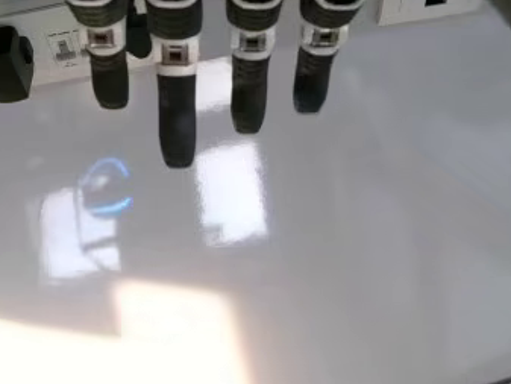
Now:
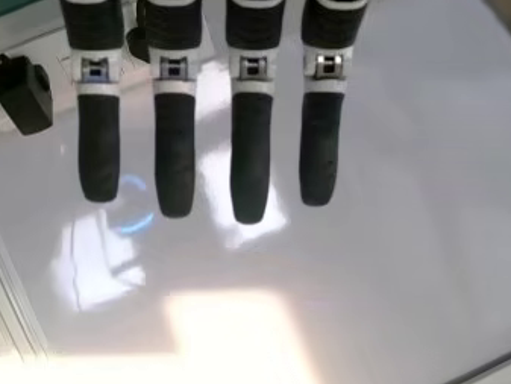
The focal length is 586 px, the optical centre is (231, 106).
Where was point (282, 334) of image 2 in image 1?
[223, 339]
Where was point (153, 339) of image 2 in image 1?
[100, 321]
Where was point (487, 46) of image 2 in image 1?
[474, 91]
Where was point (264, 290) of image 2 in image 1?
[212, 293]
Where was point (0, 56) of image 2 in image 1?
out of view
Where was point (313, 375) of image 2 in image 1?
out of view
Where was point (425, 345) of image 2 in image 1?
[363, 375]
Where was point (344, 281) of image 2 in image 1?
[293, 298]
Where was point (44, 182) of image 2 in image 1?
[15, 151]
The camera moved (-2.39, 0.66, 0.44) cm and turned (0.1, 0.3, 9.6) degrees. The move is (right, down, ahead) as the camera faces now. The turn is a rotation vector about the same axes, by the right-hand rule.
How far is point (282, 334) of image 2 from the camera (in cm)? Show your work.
Match in image 1: (223, 339)
Lens distortion: too large to triangulate
Estimated depth ≈ 57.8 cm
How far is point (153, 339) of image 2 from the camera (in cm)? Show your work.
Match in image 1: (100, 321)
Lens distortion: too large to triangulate
Estimated depth ≈ 56.5 cm
